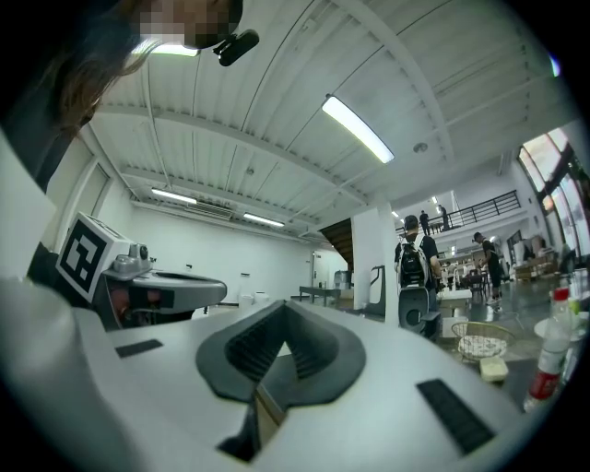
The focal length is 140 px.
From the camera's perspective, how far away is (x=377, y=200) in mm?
2576

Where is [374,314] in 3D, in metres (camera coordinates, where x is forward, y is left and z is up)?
(2.346, -1.724, -1.641)

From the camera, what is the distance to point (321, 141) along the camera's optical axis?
5.604 feet

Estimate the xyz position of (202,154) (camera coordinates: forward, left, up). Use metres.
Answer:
(1.936, 1.488, 1.359)

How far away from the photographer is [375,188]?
2.524m

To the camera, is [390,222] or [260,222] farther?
[260,222]

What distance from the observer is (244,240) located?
441.6 centimetres

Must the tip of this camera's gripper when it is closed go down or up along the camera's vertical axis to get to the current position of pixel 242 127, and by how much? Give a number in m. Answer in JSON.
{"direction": "up", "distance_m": 1.472}

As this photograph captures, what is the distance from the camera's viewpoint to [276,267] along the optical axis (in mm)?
4692

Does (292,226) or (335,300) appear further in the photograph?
(292,226)

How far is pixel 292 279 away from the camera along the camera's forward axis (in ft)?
15.938

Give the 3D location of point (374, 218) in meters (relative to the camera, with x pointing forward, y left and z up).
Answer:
(3.031, -2.034, 0.396)

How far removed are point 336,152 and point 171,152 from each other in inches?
110.38

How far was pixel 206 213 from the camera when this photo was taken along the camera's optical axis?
3.481 m

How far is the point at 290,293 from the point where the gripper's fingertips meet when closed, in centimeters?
506.2

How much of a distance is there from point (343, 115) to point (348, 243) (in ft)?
12.026

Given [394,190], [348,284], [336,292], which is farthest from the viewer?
[348,284]

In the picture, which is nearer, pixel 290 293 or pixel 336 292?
pixel 336 292

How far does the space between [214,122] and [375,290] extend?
4.066 m

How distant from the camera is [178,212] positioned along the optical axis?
11.017 ft

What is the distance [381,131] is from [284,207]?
2.708 metres

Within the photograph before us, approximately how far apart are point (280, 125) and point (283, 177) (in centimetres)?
105.1

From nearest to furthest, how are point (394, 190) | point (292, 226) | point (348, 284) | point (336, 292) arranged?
point (394, 190) → point (336, 292) → point (348, 284) → point (292, 226)

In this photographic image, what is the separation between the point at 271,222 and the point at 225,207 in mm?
1410

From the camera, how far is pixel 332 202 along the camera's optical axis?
3201mm

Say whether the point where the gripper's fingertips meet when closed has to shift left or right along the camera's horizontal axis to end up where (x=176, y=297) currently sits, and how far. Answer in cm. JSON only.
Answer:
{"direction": "left", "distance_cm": 10.5}

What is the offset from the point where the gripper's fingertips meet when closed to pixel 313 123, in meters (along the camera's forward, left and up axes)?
(1.355, -0.305, 1.440)
